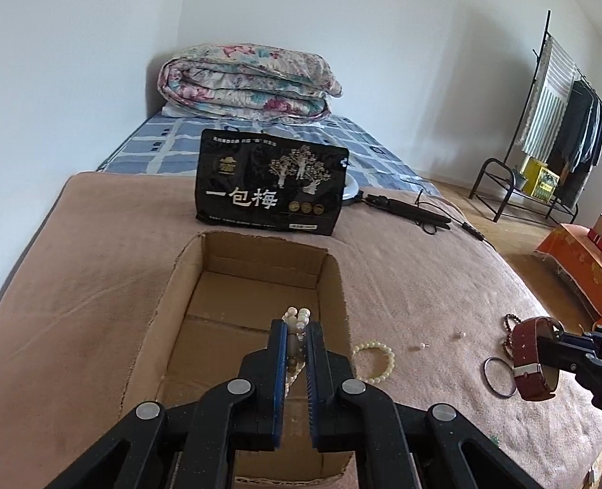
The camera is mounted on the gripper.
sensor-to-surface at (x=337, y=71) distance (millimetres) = 1483
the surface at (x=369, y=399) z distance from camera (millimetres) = 72
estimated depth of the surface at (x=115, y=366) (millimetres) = 232
